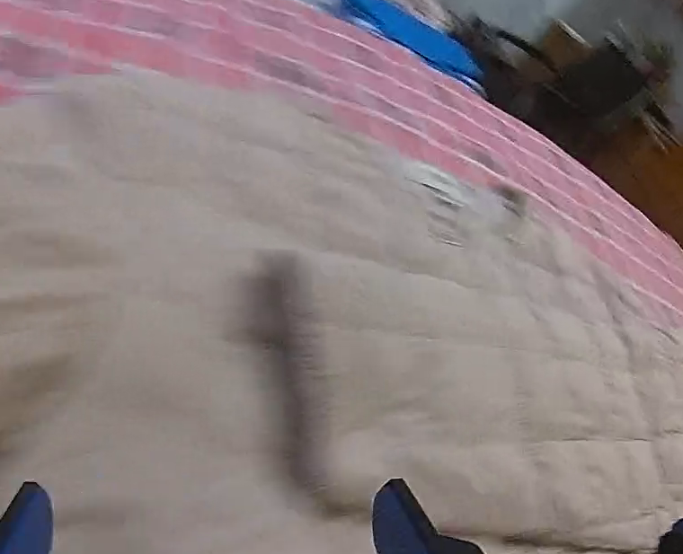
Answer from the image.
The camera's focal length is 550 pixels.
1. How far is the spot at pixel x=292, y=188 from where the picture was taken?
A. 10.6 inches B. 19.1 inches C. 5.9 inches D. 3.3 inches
A.
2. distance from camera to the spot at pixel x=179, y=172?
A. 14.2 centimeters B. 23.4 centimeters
B.
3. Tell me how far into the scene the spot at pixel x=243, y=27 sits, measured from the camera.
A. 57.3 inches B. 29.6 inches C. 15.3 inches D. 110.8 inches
C.
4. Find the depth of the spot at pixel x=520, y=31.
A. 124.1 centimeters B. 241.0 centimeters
B.
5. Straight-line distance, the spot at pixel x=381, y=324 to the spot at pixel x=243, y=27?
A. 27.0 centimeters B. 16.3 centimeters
A.
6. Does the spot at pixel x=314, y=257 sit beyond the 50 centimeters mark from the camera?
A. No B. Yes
A.
